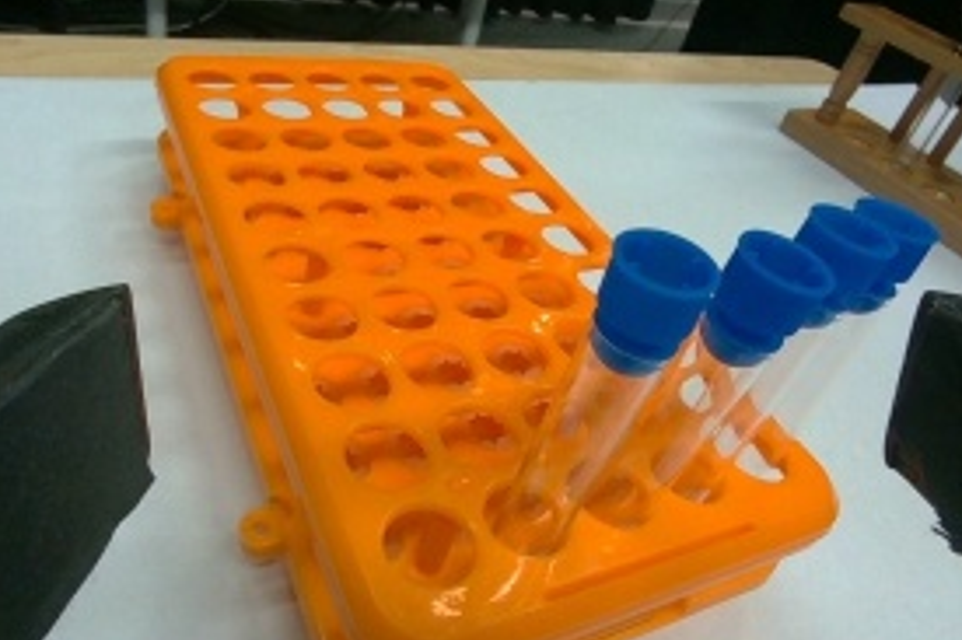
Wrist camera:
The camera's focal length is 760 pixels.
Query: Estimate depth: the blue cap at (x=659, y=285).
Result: 4.2 in
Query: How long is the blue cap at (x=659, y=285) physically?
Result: 0.8 in
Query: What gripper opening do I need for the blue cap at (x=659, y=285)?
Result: 0.6 in
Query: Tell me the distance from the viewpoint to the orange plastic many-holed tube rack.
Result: 8.7 in
